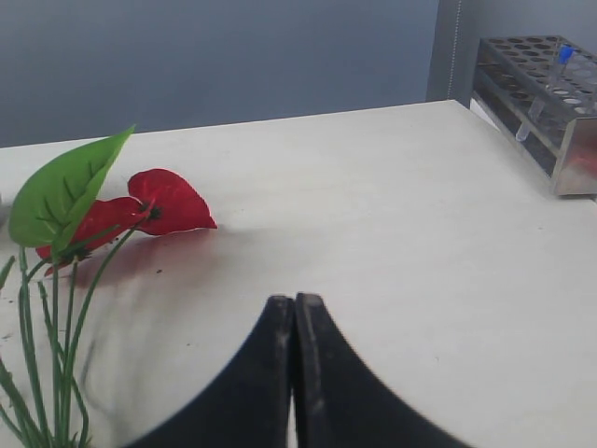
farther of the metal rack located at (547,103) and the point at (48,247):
the metal rack located at (547,103)
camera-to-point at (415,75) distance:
105.6 cm
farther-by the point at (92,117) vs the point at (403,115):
24.8 cm
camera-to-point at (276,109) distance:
102.0 cm
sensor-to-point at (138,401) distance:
31.0 cm
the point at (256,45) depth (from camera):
94.0 cm
